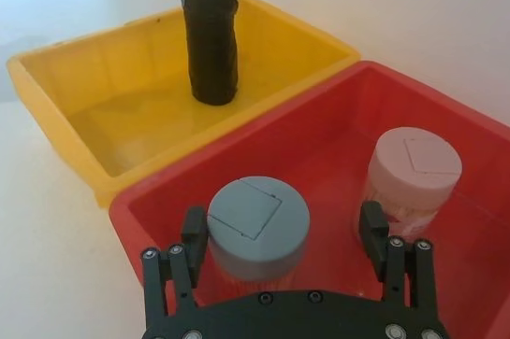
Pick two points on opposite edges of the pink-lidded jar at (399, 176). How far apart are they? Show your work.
Physical size ≈ 4.5 cm
Endpoints: (370, 161), (445, 201)
Apparent size = √((445 − 370)² + (201 − 161)²) = 85 px
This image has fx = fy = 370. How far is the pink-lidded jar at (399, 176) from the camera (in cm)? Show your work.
Distance from the camera = focal length × physical size / apparent size = 370 × 4.5 / 85 = 19.6 cm
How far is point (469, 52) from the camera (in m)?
0.313
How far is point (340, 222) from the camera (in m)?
0.268
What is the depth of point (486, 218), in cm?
27.3
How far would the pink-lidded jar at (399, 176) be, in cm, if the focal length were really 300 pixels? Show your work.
Distance from the camera = focal length × physical size / apparent size = 300 × 4.5 / 85 = 15.9 cm
